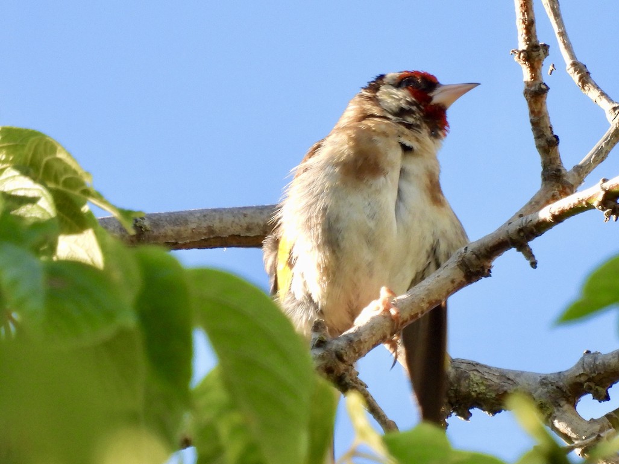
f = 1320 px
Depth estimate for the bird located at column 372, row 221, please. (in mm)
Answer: 424 mm
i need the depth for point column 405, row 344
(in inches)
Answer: 16.4 in
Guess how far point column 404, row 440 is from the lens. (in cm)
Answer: 19.0 cm
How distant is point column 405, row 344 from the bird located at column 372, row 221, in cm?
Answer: 4.1 cm
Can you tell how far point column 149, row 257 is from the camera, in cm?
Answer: 18.6 cm
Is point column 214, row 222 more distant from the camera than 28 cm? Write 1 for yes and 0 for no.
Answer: 1
